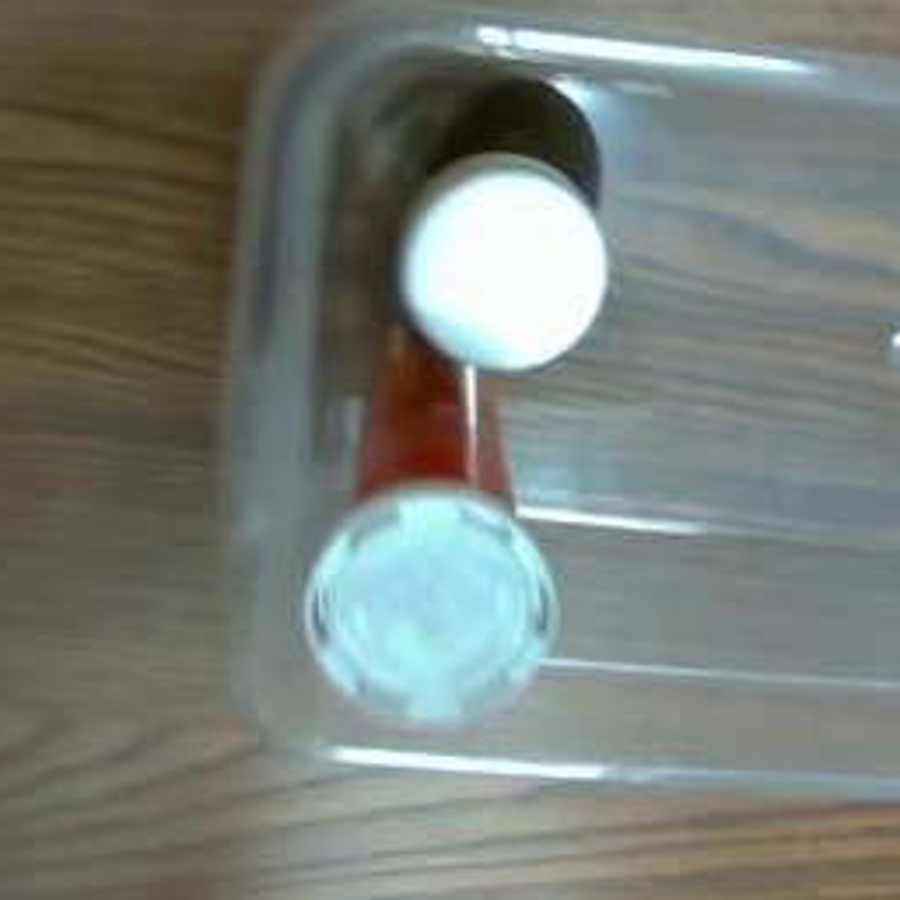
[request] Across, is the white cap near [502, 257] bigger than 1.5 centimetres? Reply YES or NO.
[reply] YES
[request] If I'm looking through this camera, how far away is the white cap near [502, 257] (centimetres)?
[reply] Roughly 15.9 centimetres
